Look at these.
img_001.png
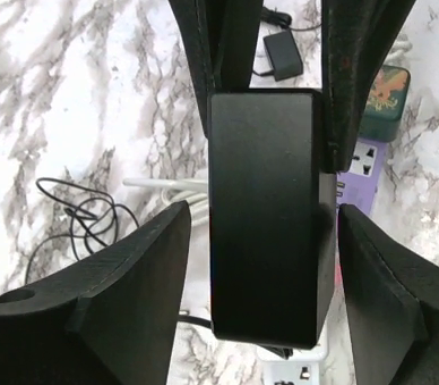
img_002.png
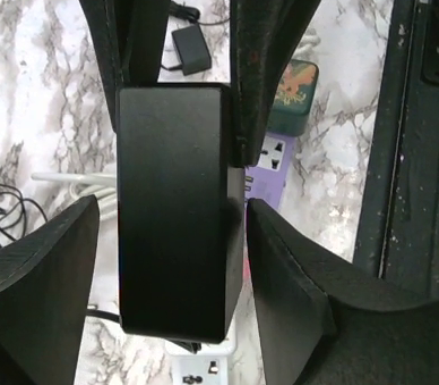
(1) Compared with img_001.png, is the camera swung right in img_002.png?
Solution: yes
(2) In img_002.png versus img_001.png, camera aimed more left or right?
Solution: right
